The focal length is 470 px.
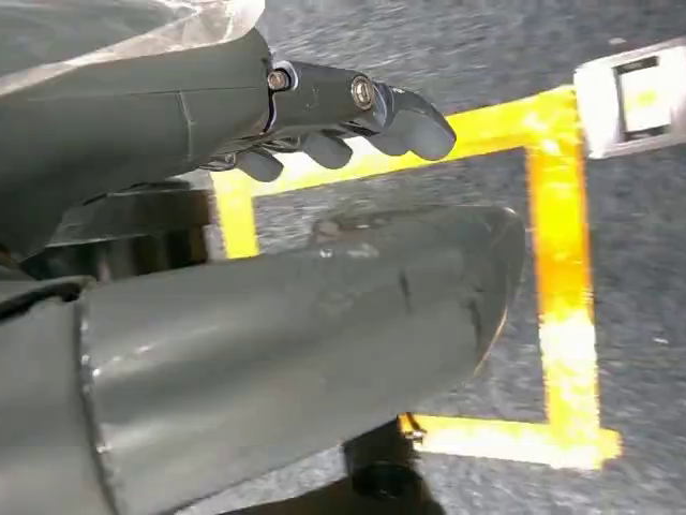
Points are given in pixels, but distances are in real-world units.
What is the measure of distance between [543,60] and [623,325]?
371mm

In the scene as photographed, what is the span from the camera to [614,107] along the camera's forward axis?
1.990 ft

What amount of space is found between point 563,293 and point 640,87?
0.279 m

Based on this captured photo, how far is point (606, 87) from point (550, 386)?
0.412m

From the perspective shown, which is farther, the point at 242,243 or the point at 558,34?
the point at 242,243

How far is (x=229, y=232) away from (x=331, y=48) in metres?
0.348

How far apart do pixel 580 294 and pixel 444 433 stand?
29.5 centimetres

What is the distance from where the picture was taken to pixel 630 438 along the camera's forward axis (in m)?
0.648

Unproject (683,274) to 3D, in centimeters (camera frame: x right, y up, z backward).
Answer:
(43.5, -2.1, -60.6)

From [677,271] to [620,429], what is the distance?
22.9 centimetres

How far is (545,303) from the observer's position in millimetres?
665

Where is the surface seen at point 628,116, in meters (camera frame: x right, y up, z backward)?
(0.364, 0.180, -0.603)

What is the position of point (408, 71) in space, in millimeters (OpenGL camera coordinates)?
(96, 274, -689)

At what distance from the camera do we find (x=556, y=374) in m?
0.671

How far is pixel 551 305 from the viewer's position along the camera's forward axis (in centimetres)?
66.3

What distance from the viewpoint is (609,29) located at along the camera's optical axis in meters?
0.599

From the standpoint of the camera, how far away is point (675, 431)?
0.630 metres

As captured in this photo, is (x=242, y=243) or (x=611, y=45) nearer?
(x=611, y=45)

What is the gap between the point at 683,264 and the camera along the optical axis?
605mm

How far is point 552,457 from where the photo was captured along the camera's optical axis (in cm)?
68.6
